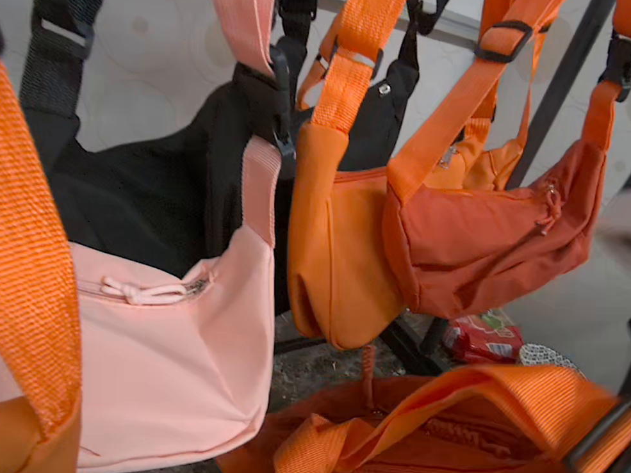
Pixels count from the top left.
<question>For this image, determine the depth of point (474, 249). Use centimetres. Roughly is fine. Tell me briefly.</question>
<answer>42 cm from the camera.</answer>
<question>farther from camera: point (31, 269) than point (346, 369)? (yes/no)</question>
<answer>no</answer>
<question>farther from camera: point (448, 231) or point (42, 320)? Tell me briefly.</question>
<answer>I'd go with point (448, 231).</answer>
<question>Estimate depth: point (441, 145). Use centimetres. Roughly is fine. Tell me briefly.</question>
<answer>36 cm.</answer>
